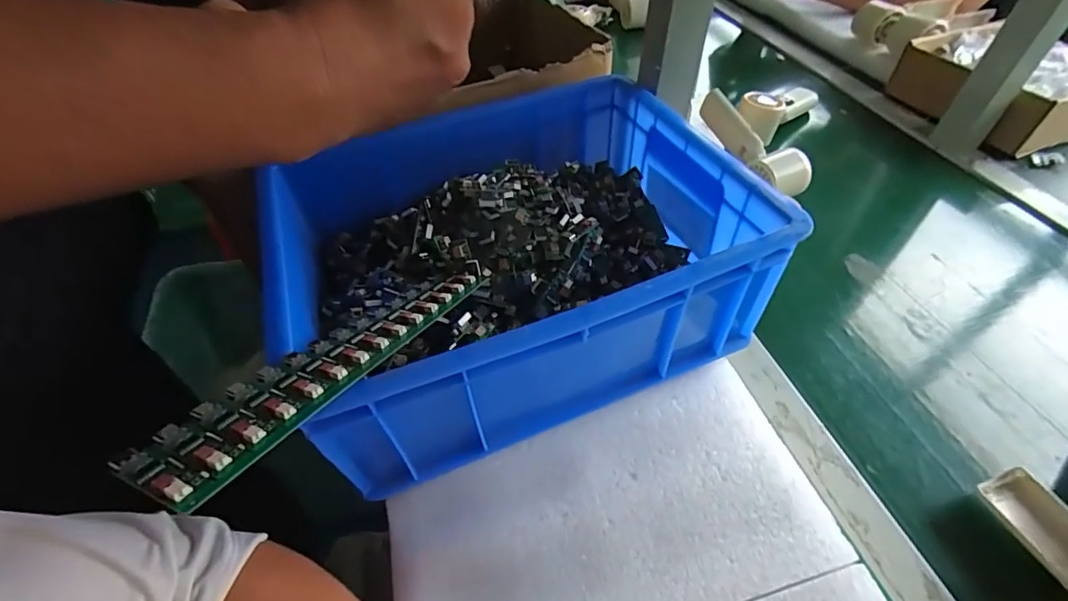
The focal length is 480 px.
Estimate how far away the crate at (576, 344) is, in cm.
39.3
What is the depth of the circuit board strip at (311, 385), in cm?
26.6
